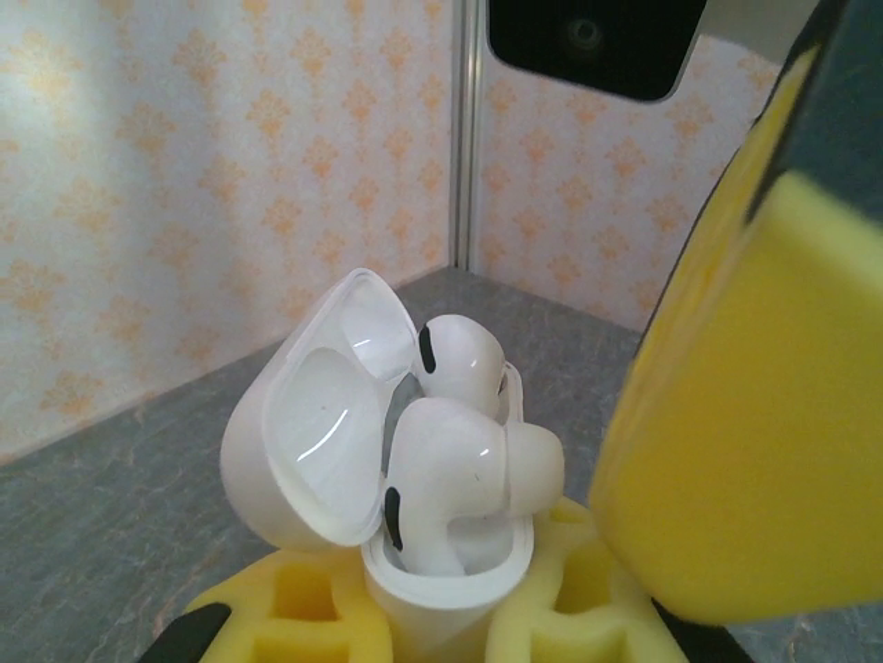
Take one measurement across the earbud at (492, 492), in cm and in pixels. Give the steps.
Real size: about 2.1 cm
Endpoints: (388, 481), (557, 500)
Apparent size = sqrt((557 - 388)^2 + (500 - 481)^2) = 170 px
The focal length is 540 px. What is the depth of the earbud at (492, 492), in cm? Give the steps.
Depth = focal length * real size / apparent size = 540 * 2.1 / 170 = 6.7 cm
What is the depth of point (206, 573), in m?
0.42
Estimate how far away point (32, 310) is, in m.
0.52
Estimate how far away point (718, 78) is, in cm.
63.4
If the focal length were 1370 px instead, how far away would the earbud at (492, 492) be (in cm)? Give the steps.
Depth = focal length * real size / apparent size = 1370 * 2.1 / 170 = 16.9 cm
